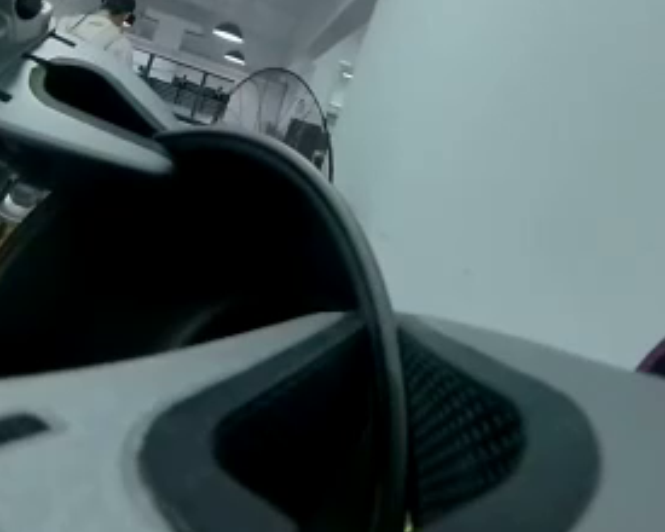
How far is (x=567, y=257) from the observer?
0.431 m

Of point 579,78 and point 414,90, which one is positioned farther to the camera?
point 414,90

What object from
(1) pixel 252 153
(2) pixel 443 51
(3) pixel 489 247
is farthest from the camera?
(2) pixel 443 51

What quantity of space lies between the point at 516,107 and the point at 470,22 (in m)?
0.347

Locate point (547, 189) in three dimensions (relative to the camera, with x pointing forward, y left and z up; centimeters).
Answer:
(46.7, -31.2, 9.5)

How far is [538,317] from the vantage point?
470 millimetres

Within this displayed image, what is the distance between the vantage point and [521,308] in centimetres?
50.3

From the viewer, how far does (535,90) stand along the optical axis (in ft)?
1.614

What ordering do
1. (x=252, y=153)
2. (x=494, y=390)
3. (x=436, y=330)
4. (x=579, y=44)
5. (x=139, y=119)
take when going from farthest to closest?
1. (x=579, y=44)
2. (x=139, y=119)
3. (x=252, y=153)
4. (x=436, y=330)
5. (x=494, y=390)

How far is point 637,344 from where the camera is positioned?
32.9 centimetres

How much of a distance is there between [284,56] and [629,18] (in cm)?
585.6

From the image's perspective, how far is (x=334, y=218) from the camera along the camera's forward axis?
12.3 cm

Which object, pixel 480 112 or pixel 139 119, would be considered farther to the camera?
pixel 480 112

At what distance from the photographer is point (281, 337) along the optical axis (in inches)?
4.13

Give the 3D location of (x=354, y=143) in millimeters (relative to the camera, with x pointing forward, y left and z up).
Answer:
(1397, -81, 481)

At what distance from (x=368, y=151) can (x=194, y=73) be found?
18.697ft

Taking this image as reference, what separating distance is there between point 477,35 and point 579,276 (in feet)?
1.955

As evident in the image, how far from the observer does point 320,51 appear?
11.842 feet

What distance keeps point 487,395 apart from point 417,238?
0.766 metres

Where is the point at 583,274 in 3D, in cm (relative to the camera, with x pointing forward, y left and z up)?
(40.4, -31.0, -2.9)

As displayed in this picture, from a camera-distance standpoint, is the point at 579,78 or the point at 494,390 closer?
the point at 494,390

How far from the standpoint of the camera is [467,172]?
664 mm

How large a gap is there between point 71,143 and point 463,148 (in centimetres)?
69.5
